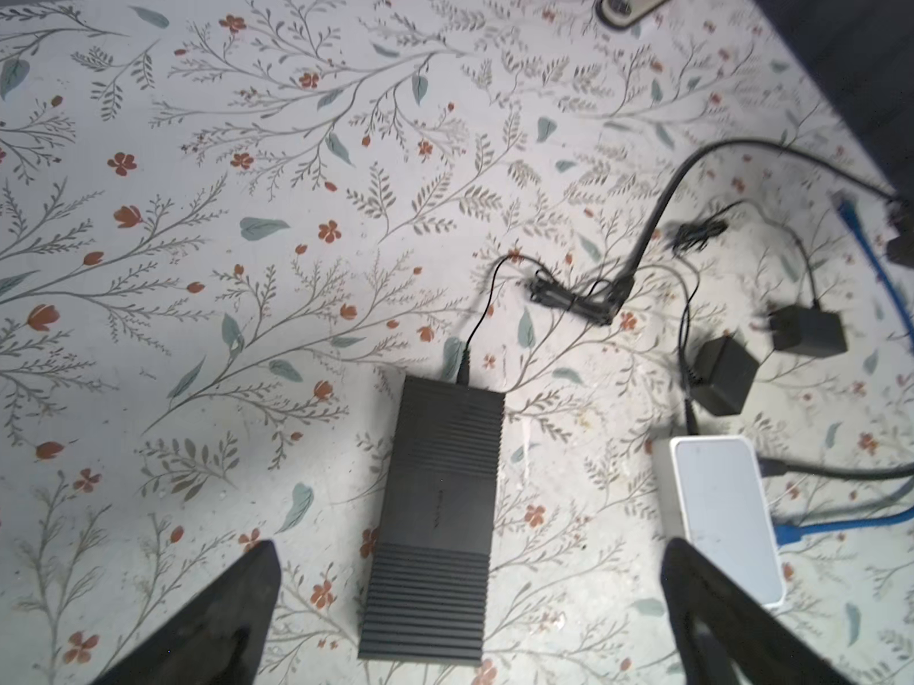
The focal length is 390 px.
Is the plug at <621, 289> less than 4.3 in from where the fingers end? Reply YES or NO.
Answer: NO
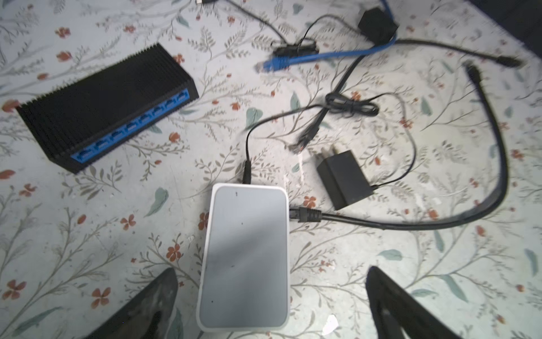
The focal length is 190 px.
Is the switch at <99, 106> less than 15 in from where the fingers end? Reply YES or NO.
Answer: YES
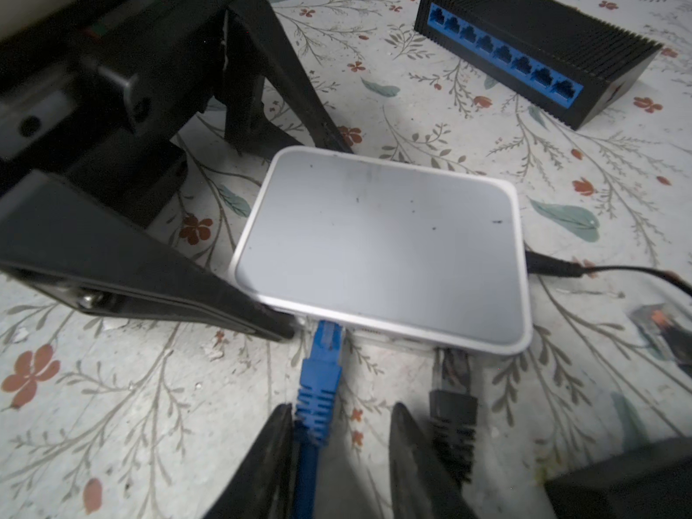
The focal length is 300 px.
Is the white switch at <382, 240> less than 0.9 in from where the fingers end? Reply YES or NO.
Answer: NO
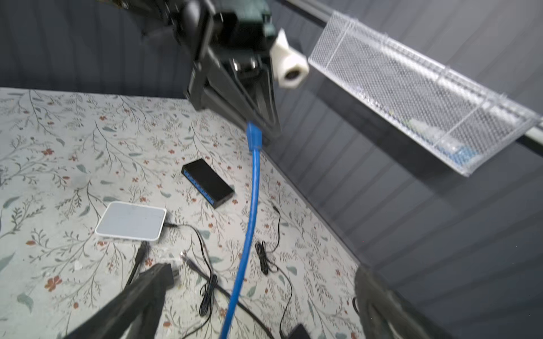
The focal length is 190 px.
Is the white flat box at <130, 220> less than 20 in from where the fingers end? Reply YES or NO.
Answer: YES
